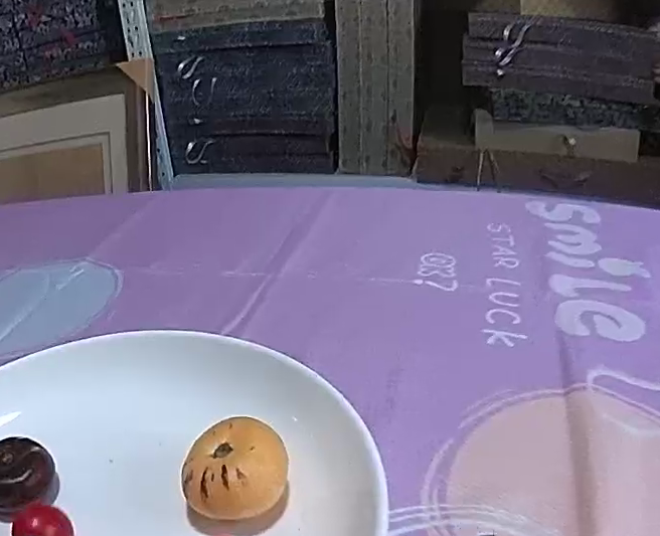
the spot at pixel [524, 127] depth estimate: 120 cm
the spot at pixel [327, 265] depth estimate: 48 cm
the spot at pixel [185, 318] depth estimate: 42 cm
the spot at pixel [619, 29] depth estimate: 111 cm
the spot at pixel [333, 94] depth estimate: 130 cm
